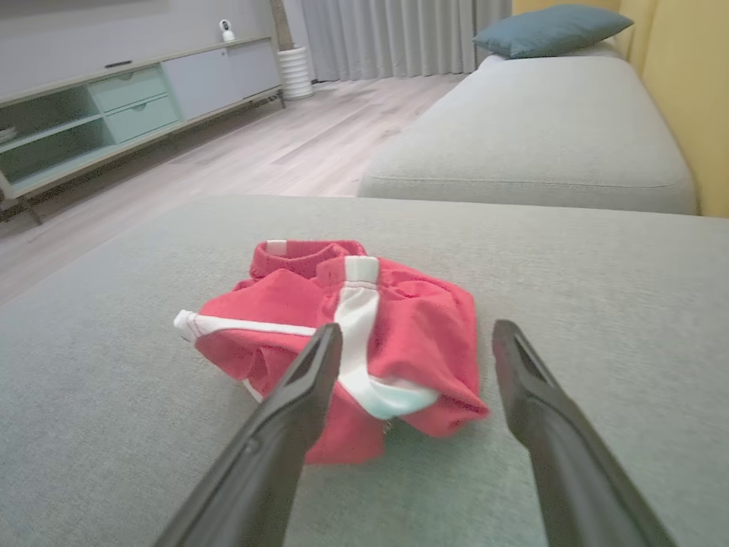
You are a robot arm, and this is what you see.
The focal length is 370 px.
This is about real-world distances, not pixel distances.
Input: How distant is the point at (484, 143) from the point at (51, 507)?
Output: about 0.685 metres
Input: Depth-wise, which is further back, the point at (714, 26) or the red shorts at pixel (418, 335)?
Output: the point at (714, 26)
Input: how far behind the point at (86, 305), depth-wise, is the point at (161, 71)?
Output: about 1.857 metres
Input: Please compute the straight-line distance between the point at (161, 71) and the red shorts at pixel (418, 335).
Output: about 2.636 metres
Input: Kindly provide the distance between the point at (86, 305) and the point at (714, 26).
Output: about 0.990 metres
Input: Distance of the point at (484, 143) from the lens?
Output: about 0.647 metres
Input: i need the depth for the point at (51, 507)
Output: about 0.237 metres
